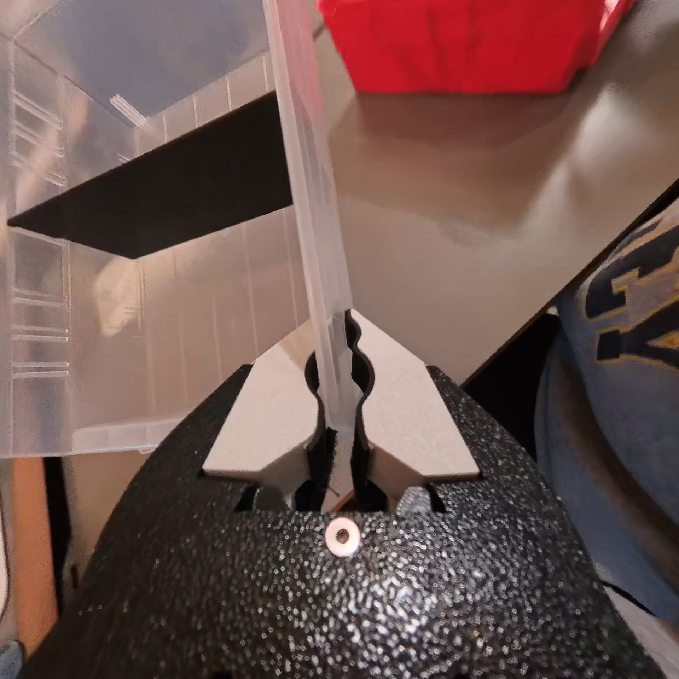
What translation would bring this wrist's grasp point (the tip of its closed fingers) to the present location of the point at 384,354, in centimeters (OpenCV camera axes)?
(1.6, 2.0, -5.2)

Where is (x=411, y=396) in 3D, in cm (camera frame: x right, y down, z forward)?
(2.1, 1.7, 8.4)

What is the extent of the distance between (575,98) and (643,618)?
0.458 metres

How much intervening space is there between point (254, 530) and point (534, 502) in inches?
2.20

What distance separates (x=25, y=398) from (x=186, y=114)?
244 mm

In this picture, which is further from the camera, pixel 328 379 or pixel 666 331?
pixel 666 331

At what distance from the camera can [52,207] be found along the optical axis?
176mm

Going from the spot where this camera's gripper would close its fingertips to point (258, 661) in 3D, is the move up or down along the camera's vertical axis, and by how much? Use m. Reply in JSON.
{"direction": "down", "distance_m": 0.058}

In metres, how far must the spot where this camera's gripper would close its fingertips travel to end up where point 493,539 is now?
0.117

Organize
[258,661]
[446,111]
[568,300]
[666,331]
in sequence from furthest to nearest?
[446,111] → [568,300] → [666,331] → [258,661]

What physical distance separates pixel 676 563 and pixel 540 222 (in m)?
0.288

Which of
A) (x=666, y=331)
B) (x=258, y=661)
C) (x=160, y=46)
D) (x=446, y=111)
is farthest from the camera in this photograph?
(x=446, y=111)

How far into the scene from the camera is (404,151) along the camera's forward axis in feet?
1.131

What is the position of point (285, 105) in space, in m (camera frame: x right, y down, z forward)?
(-0.020, -0.086, 0.105)

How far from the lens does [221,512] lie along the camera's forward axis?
0.184 ft

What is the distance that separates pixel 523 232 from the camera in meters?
0.259

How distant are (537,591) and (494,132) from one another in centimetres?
39.2

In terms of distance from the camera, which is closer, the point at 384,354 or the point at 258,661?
the point at 258,661

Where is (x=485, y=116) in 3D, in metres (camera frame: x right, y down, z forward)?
(0.161, -0.247, 0.315)

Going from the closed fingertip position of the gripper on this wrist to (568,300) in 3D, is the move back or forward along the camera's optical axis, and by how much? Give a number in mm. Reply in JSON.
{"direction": "forward", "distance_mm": 101}

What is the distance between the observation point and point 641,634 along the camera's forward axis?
8.19 inches

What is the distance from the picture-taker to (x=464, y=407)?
0.080 m

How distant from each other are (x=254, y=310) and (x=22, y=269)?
0.153 meters

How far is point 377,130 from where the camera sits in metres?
0.374

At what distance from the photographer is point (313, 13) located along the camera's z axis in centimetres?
53.6

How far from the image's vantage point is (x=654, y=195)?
0.749 ft

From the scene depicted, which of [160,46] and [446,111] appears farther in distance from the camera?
[446,111]
